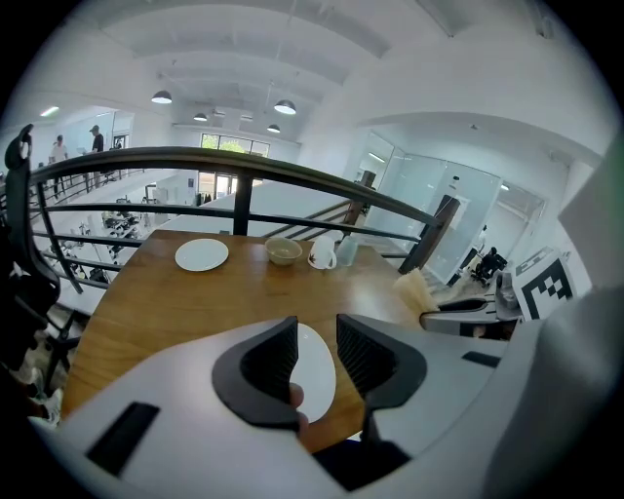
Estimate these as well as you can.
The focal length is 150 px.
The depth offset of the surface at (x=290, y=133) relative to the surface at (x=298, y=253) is three hundred seventy-two centimetres.
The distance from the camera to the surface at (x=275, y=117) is three hundred sixty-five centimetres.
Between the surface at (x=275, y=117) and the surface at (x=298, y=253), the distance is five hundred thirty centimetres.
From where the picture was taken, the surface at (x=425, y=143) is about two hundred seventy-two centimetres away.
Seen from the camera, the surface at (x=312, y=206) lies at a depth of two hundred twelve centimetres.
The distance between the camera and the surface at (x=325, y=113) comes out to three hundred six centimetres.
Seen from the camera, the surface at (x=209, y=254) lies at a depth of thirty-eight centimetres.
